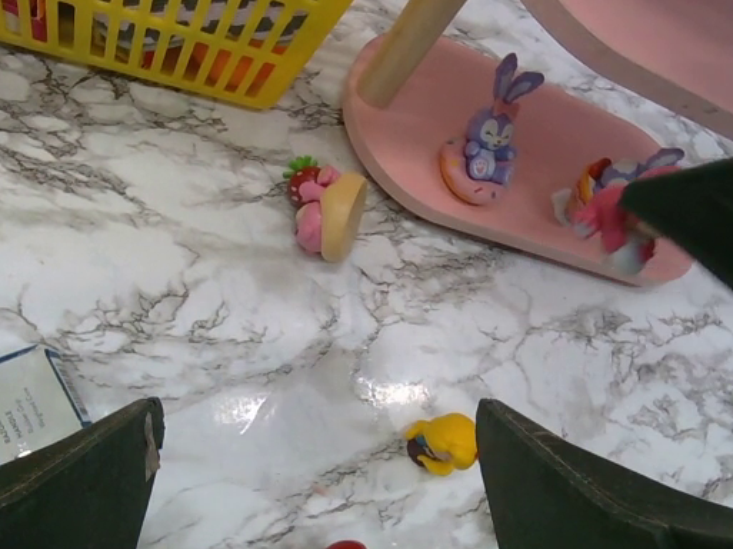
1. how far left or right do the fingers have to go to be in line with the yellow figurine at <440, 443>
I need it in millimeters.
right 69mm
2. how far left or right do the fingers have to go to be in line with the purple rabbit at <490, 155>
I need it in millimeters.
right 121mm
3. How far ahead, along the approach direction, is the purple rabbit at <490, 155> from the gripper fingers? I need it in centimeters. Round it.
about 30cm
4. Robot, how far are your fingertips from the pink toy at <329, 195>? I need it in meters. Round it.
about 0.25m
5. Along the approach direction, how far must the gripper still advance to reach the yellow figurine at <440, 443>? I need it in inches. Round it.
about 4in
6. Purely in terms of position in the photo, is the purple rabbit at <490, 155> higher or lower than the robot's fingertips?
higher
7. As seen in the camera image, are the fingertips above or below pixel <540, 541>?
above
